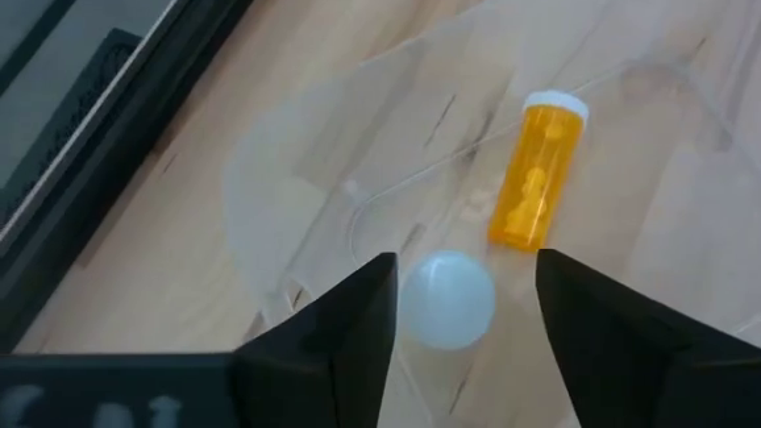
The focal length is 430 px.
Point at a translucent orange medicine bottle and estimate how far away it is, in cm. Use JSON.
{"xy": [554, 109], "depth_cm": 16.8}
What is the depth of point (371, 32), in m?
0.220
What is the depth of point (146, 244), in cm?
20.1
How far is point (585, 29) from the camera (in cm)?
20.7
